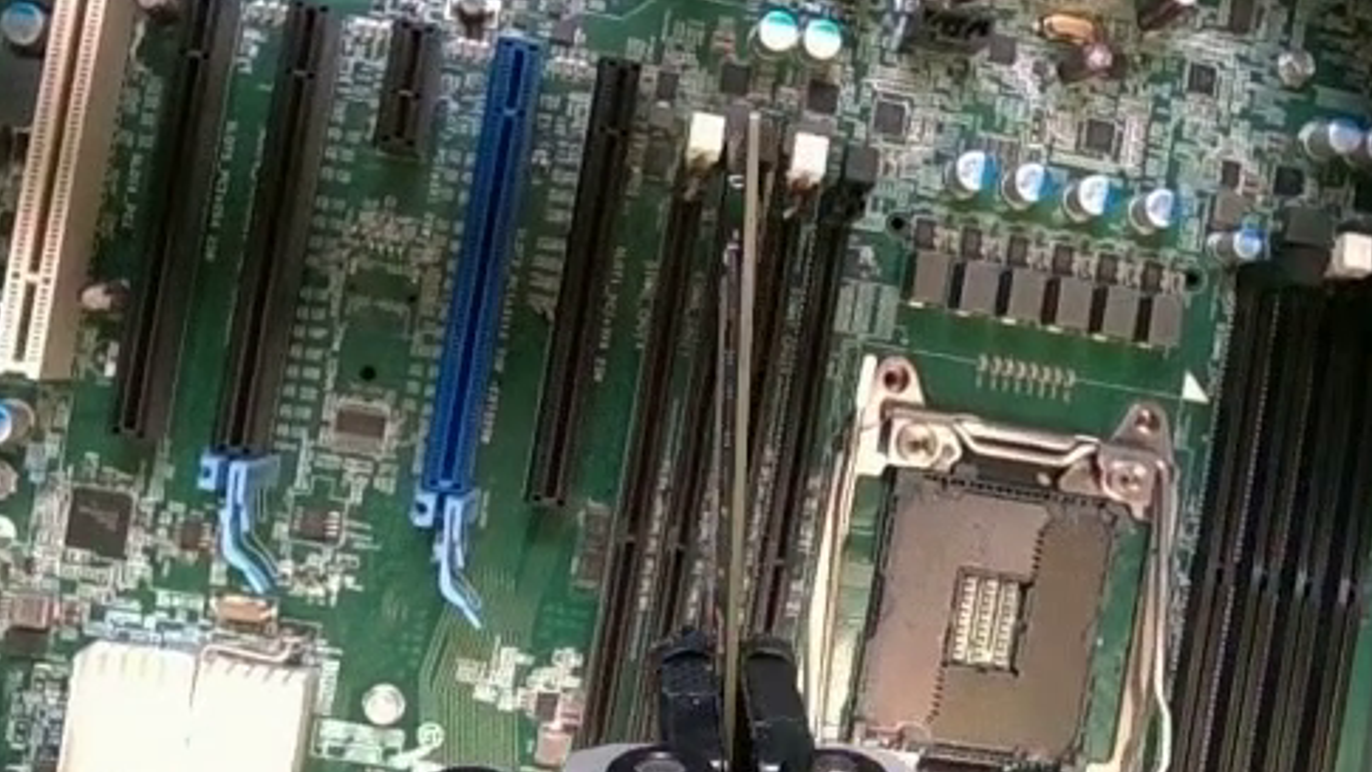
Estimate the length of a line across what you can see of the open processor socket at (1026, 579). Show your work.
Physical size ≈ 7.5 cm
Edges: (823, 555), (1168, 597)
Apparent size = √((1168 - 823)² + (597 - 555)²) = 348 px
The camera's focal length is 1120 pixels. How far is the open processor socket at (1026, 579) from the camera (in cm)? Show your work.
Depth = focal length · physical size / apparent size = 1120 · 7.5 / 348 = 24.1 cm
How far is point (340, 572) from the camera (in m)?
0.225
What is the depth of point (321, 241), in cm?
22.5
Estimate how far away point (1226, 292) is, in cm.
24.0
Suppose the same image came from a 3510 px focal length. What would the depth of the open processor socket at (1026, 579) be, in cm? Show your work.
Depth = focal length · physical size / apparent size = 3510 · 7.5 / 348 = 75.6 cm
